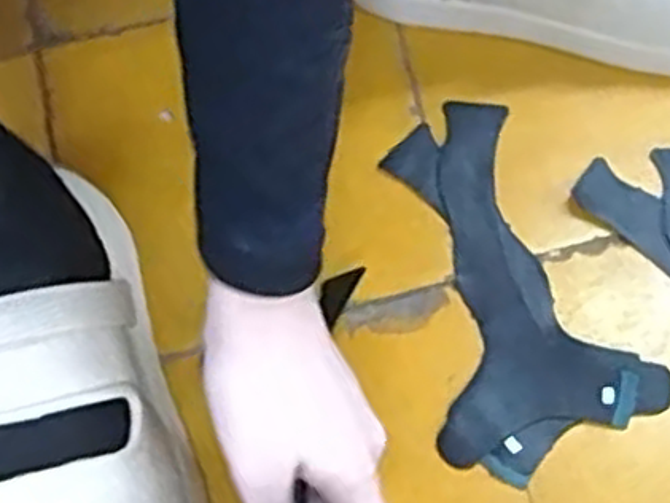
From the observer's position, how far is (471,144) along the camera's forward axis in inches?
21.74

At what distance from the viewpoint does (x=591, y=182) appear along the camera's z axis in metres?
0.531

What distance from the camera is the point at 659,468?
462 mm

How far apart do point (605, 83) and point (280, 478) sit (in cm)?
29.1

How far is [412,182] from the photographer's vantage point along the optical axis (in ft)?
1.799

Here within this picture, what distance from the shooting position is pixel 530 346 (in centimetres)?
49.9

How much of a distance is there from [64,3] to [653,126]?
339 mm

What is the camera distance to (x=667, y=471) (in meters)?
0.460

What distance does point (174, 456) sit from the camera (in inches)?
19.33

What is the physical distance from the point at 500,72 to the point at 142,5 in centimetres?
20.4

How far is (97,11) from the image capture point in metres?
0.616

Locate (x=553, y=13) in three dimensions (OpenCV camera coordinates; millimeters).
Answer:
(118, -126, 534)

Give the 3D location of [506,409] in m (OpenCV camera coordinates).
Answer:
(0.087, 0.079, 0.489)

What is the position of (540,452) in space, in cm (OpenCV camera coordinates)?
(10.2, 9.9, 47.7)

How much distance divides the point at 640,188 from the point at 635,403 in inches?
4.74

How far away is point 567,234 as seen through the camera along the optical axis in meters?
0.525

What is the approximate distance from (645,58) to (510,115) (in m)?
0.080
